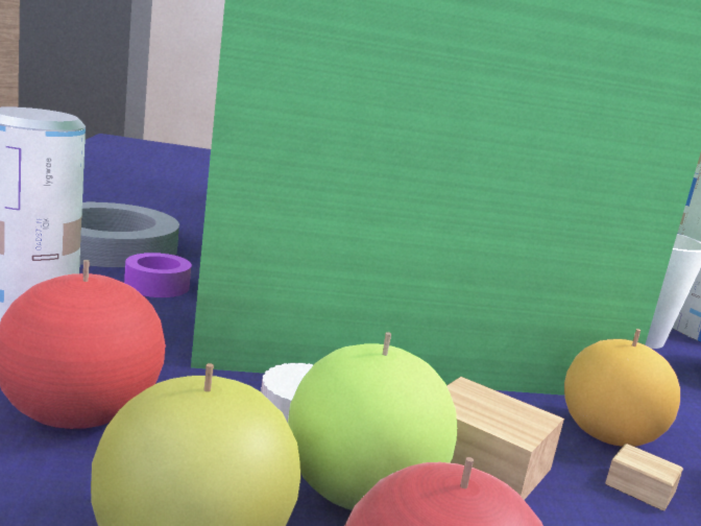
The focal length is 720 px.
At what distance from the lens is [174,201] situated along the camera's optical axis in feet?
2.68

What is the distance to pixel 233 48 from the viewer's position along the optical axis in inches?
15.03

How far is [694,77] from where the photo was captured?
418 mm

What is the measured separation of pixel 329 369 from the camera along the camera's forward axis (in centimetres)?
31.1

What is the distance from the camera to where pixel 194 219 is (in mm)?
757

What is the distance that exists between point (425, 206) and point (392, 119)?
55 mm

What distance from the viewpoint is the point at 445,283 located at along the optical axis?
43.9 cm

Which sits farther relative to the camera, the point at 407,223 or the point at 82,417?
the point at 407,223

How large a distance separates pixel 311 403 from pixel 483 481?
0.09 m

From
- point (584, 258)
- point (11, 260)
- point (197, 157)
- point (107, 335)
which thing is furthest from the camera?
point (197, 157)

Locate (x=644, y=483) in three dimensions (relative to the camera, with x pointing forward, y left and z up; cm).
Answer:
(36.2, -15.0, -11.3)

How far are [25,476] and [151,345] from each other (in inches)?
3.01

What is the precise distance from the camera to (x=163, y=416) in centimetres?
25.0

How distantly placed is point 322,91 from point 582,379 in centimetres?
21.8

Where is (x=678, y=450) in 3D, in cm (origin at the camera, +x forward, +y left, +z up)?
(42.4, -19.6, -11.2)

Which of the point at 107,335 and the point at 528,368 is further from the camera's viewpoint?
the point at 528,368

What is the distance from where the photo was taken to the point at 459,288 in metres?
0.44
